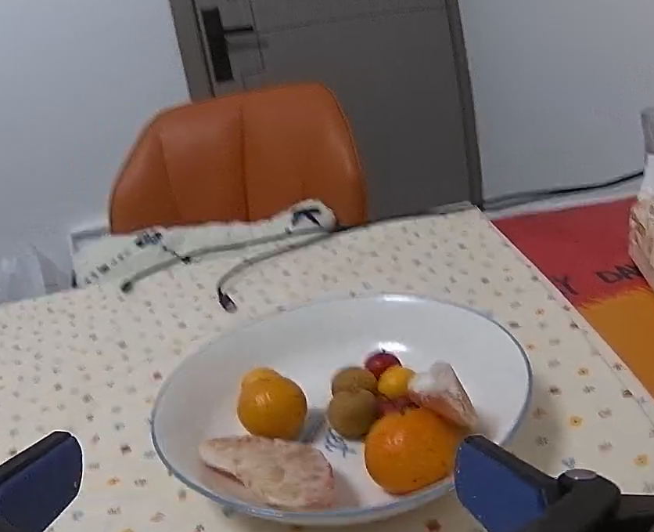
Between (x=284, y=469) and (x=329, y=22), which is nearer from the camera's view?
(x=284, y=469)

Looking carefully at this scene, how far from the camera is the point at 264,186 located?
1.015 m

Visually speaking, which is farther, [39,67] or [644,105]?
[39,67]

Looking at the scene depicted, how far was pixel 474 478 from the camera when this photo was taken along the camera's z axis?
11.8 cm

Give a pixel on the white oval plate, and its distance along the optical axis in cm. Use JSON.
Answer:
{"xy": [498, 345], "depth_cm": 32.7}

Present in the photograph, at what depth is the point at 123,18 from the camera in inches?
63.86

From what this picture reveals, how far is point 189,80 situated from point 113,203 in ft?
2.734

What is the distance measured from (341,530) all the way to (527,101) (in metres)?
1.427

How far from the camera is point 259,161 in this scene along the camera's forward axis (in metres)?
1.013

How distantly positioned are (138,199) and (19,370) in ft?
1.922

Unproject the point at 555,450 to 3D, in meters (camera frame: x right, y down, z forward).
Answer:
(0.123, 0.095, 0.283)

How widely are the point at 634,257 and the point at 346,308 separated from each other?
0.277 m

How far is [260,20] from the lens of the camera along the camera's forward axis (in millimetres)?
1676

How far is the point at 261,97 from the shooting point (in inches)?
40.38

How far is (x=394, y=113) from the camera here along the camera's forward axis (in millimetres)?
1830

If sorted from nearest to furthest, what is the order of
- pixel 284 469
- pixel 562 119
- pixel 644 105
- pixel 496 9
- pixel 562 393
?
pixel 284 469 → pixel 562 393 → pixel 644 105 → pixel 562 119 → pixel 496 9

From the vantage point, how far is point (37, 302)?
2.046ft

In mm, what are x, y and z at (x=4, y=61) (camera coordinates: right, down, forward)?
(-1019, -678, 1598)
